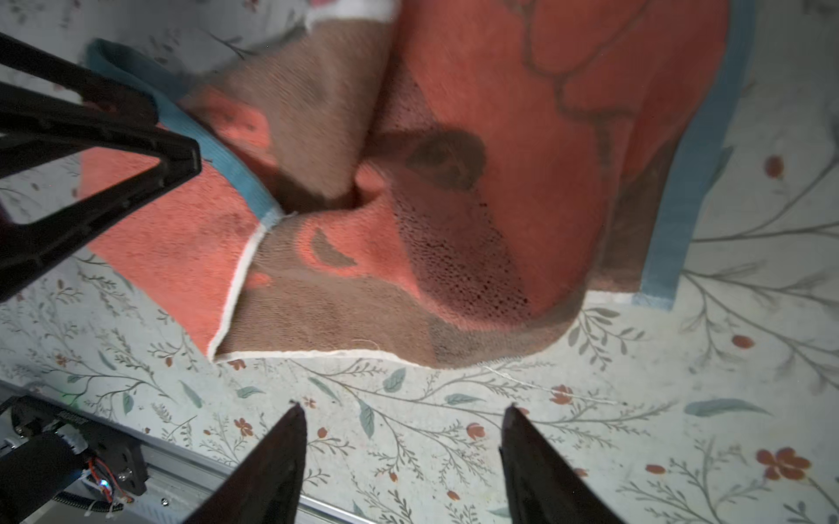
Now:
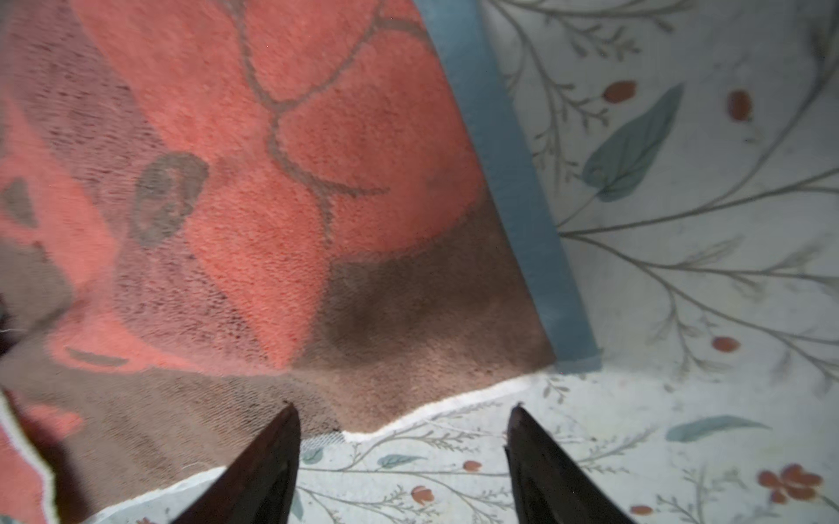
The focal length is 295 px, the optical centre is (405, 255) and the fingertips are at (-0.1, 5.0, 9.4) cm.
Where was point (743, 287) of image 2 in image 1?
[762, 299]
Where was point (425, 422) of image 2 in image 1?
[490, 371]
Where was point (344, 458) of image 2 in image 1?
[417, 391]
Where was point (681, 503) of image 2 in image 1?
[690, 467]
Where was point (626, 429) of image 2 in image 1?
[652, 399]
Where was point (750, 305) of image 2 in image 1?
[766, 314]
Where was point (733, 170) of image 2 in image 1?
[763, 211]
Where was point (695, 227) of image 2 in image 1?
[730, 249]
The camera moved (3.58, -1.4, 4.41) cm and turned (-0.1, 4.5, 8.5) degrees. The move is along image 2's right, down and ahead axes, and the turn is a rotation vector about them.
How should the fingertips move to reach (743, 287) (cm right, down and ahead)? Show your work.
In image 1: (762, 299)
Lens distortion: small
Without the rotation = (762, 299) rotated by (0.1, -4.5, -8.5) degrees = (712, 248)
Disparity in y = 248 - 287 = -39 px
Pixels from centre = 248 - 255 = -7 px
Depth = (focal length * move down - pixels from centre * move ahead) / disparity = (295 * (-1.4) - (-7) * 4.41) / (-39) = (-413 - (-30.87)) / (-39) = -382.13 / (-39) = 9.8 cm
Right of the camera = (x - centre x) * depth / focal length = (743 - 405) * 9.8 / 295 = 11.2 cm
Down from the camera = (y - centre y) * depth / focal length = (287 - 255) * 9.8 / 295 = 1.1 cm
Offset = (right, down, depth) - fingertips = (11.2, 1.1, 9.8) - (-0.1, 5.0, 9.4) = (11.3, -3.9, 0.4) cm
Would the fingertips close on that exact spot? no
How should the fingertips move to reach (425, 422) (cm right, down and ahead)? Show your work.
In image 1: (490, 371)
Lens distortion: small
Without the rotation = (490, 371) rotated by (0.1, -4.5, -8.5) degrees = (481, 356)
Disparity in y = 356 - 422 = -66 px
Pixels from centre = 356 - 255 = 101 px
Depth = (focal length * move down - pixels from centre * move ahead) / disparity = (295 * (-1.4) - 101 * 4.41) / (-66) = (-413 - 445.41) / (-66) = -858.41 / (-66) = 13.0 cm
Right of the camera ≈ 0.9 cm
Down from the camera ≈ 6.9 cm
Offset = (right, down, depth) - fingertips = (0.9, 6.9, 13.0) - (-0.1, 5.0, 9.4) = (1.0, 1.9, 3.6) cm
Would the fingertips close on that exact spot? no
